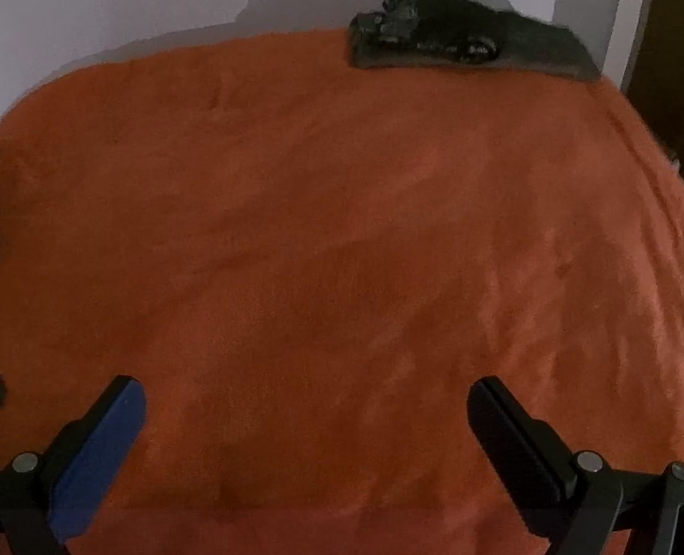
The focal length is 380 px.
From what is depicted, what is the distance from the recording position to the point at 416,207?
0.49m

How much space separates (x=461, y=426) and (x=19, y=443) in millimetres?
508

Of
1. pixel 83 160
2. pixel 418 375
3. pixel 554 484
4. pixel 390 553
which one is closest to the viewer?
pixel 554 484

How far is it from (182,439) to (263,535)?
126mm

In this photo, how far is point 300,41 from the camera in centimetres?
75.9

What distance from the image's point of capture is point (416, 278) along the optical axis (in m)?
0.44

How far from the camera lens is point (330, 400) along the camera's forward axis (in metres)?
0.36

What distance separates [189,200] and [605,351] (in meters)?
0.57

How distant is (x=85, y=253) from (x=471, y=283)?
20.61 inches

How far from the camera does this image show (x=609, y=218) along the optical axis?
0.46 metres

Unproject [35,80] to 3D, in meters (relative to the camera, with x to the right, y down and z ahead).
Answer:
(-0.958, -0.634, 0.805)

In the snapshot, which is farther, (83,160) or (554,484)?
(83,160)

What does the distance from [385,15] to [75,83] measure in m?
0.82

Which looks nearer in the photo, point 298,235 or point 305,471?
point 305,471

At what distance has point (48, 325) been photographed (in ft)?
1.33

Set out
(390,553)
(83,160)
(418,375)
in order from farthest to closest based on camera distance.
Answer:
(83,160) > (418,375) > (390,553)

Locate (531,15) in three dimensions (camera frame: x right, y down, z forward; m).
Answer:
(0.656, -0.857, 0.940)

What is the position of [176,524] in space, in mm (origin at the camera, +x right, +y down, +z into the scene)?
(-152, 239, 286)

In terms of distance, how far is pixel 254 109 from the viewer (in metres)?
0.61

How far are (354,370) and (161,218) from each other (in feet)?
1.11

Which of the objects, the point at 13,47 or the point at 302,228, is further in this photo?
the point at 13,47

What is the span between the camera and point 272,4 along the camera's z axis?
0.88 meters

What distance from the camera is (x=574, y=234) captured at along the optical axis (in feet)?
1.48
